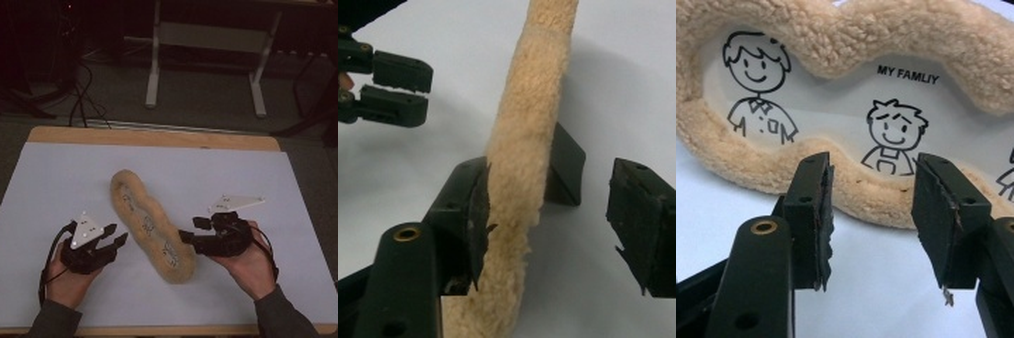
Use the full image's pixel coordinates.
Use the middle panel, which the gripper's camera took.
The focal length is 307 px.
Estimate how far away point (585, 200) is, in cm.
24.9
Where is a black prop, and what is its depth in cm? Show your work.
Location: (566, 165)
Opposite edges: (562, 203), (570, 135)
Apparent size = √((570 − 562)² + (203 − 135)²) = 68 px
Actual size ≈ 5.8 cm
Distance = focal length × actual size ÷ apparent size = 307 × 5.8 ÷ 68 = 26.2 cm
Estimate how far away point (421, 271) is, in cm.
5.8
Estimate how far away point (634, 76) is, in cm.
31.5
